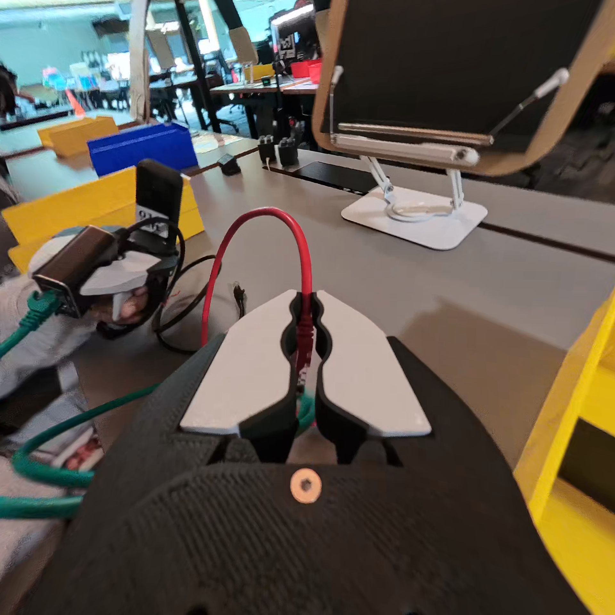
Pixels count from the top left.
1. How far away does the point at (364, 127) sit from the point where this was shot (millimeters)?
Around 371 mm.
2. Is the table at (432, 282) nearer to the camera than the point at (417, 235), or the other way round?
The table at (432, 282) is the nearer one.
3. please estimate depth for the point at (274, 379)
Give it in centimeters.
Approximately 8 cm.
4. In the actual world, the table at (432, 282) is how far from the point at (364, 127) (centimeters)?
My estimate is 24 cm.
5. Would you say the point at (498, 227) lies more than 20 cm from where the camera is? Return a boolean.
True
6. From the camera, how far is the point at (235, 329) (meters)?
0.10 m.
